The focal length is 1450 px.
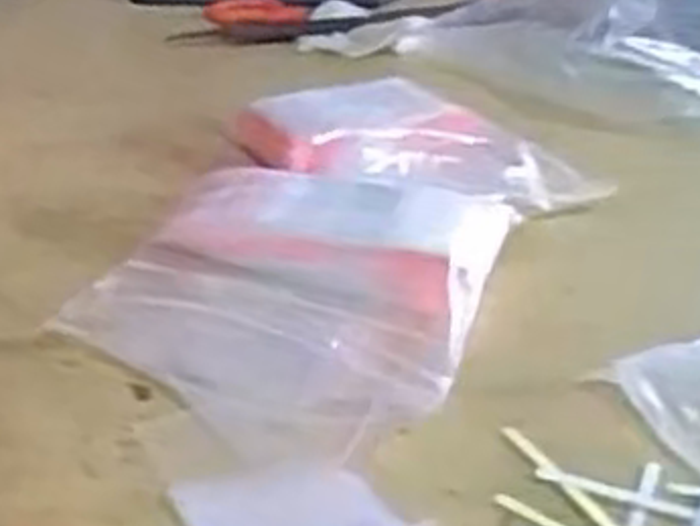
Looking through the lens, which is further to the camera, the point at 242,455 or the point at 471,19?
the point at 471,19

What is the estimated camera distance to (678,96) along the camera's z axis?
918mm

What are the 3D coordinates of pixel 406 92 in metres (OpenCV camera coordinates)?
(0.034, -0.104, 0.882)

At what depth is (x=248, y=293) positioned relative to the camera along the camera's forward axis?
0.644m

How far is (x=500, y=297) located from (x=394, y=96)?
0.197 metres

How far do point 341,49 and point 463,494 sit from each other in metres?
0.565

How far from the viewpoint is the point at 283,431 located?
0.577 metres

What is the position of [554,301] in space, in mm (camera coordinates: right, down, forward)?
(105, 19, 760)

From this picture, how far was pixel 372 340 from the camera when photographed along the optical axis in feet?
2.026

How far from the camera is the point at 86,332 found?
621mm

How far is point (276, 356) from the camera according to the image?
60.0cm

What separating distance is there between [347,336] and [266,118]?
0.264 m

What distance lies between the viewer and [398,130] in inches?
31.70

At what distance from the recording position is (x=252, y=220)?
710 millimetres

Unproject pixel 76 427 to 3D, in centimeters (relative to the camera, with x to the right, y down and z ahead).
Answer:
(-11.0, 6.6, 58.1)

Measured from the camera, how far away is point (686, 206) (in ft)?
2.918

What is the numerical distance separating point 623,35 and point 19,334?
43.4 cm

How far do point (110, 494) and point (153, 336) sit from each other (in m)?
0.094

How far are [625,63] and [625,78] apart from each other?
0.013 m
